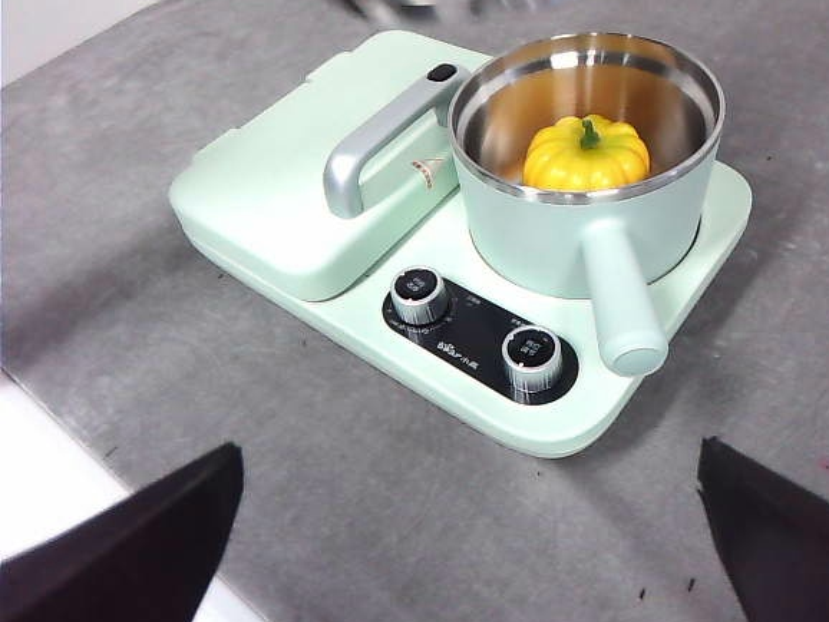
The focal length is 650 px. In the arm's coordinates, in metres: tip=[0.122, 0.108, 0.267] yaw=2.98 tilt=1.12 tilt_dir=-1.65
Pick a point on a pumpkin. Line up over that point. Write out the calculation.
Pumpkin: at (587, 154)
Where the gripper would land: below the image
Gap right in the image ~ 0.050 m
Gap up in the image ~ 0.278 m
Image right, in the arm's axes = (cos(yaw), sin(yaw)) = (cos(2.98), sin(2.98)) = (-0.987, 0.161)
Image up, in the arm's axes = (-sin(yaw), cos(yaw)) = (-0.161, -0.987)
Move = gap right * image right + gap up * image up = 0.050 * (-0.987, 0.161) + 0.278 * (-0.161, -0.987) = (-0.094, -0.266) m
Goal = tip + move = (0.122, 0.108) + (-0.094, -0.266) = (0.028, -0.158) m
Length of the move = sqrt((-0.094)**2 + (-0.266)**2) = 0.282 m
Lined up already (within 0.02 m)? 0.282 >= 0.02, so no
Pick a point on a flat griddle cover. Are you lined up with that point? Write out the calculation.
Flat griddle cover: at (301, 179)
Where the gripper would land: below the image
Gap right in the image ~ -0.142 m
Gap up in the image ~ 0.305 m
Image right, in the arm's axes = (cos(yaw), sin(yaw)) = (cos(2.98), sin(2.98)) = (-0.987, 0.161)
Image up, in the arm's axes = (-sin(yaw), cos(yaw)) = (-0.161, -0.987)
Move = gap right * image right + gap up * image up = -0.142 * (-0.987, 0.161) + 0.305 * (-0.161, -0.987) = (0.091, -0.324) m
Goal = tip + move = (0.122, 0.108) + (0.091, -0.324) = (0.213, -0.216) m
Length of the move = sqrt(0.091**2 + (-0.324)**2) = 0.337 m
Lined up (within 0.02 m)? 0.337 >= 0.02, so no
